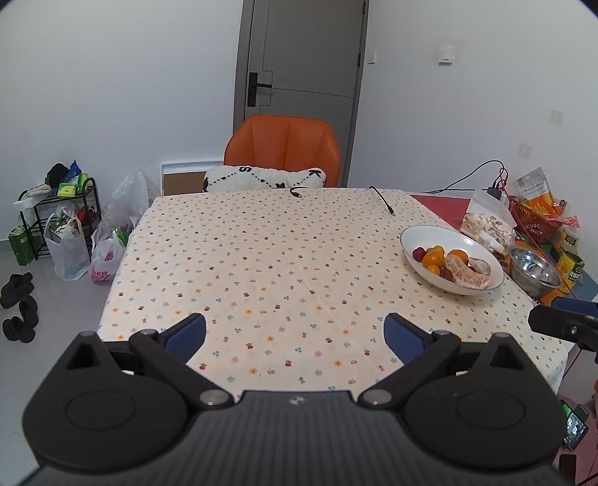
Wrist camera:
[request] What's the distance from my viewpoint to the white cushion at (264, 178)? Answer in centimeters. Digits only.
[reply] 103.6
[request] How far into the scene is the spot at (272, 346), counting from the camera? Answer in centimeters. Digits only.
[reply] 29.0
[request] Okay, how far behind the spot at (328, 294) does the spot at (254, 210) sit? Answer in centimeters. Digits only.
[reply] 21.4
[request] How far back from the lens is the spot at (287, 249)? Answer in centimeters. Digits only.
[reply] 46.4
